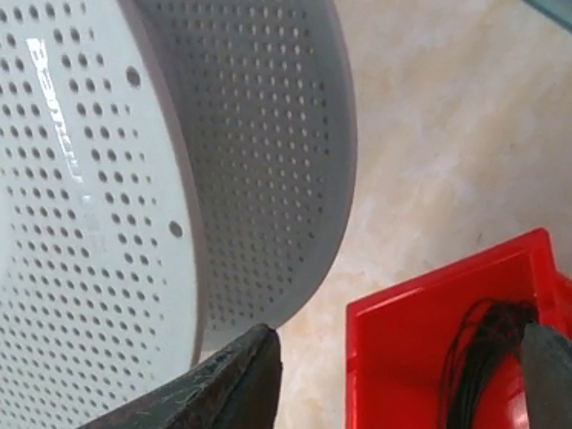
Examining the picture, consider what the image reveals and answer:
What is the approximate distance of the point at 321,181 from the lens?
19.4 cm

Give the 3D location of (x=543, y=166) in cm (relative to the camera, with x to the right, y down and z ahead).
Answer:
(15.3, -2.9, 37.7)

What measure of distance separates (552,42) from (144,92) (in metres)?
0.353

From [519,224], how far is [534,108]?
80 mm

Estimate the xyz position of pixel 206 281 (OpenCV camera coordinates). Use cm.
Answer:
(-1.6, 1.4, 14.5)

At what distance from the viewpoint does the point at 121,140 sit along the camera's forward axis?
0.138m

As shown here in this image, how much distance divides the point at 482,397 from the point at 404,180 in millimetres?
178

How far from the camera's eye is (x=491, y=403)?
33.9 cm

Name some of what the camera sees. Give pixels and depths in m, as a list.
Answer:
- spool (78, 147): 0.146 m

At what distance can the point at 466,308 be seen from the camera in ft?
1.044

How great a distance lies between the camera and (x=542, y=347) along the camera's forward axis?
12.1 centimetres

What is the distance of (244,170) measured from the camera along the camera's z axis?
0.672ft

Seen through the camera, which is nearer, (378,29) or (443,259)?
(443,259)

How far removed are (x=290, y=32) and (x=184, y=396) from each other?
4.28 inches

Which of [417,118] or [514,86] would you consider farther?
[417,118]

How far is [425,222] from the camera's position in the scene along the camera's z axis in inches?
17.18

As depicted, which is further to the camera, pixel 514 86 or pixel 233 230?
pixel 514 86

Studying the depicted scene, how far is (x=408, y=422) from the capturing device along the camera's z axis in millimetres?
332
